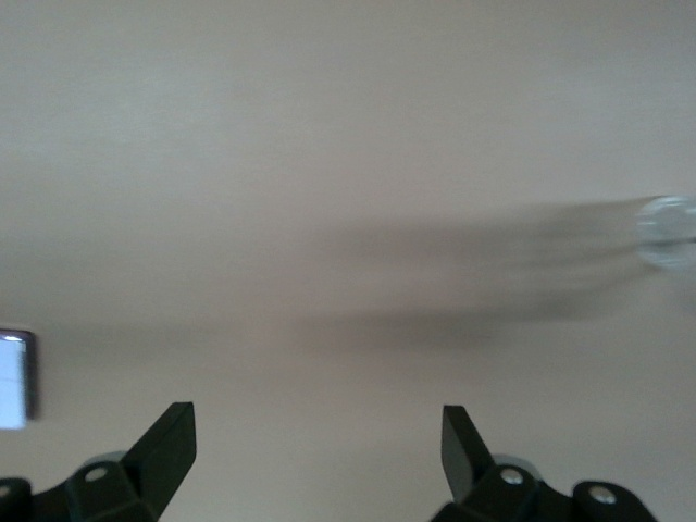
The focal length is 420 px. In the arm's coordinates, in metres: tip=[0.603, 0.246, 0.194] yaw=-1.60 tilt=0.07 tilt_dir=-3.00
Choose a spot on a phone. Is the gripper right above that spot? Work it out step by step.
Phone: pixel (17, 345)
Spot straight below the gripper: (332, 289)
Offset right in the image ~ -0.270 m
Offset up in the image ~ -0.044 m
Image right, in the arm's axes = (cos(yaw), sin(yaw)) = (cos(-1.60), sin(-1.60)) = (-0.029, -1.000)
Image up, in the arm's axes = (-sin(yaw), cos(yaw)) = (1.000, -0.029)
Move = offset right * image right + offset up * image up = -0.270 * (-0.029, -1.000) + (-0.044) * (1.000, -0.029) = (-0.036, 0.271) m
New position = tip + move = (0.603, 0.246) + (-0.036, 0.271) = (0.567, 0.517) m
Distance to move = sqrt((-0.036)**2 + 0.271**2) = 0.273 m
Lined up (within 0.02 m)? 0.273 >= 0.02, so no
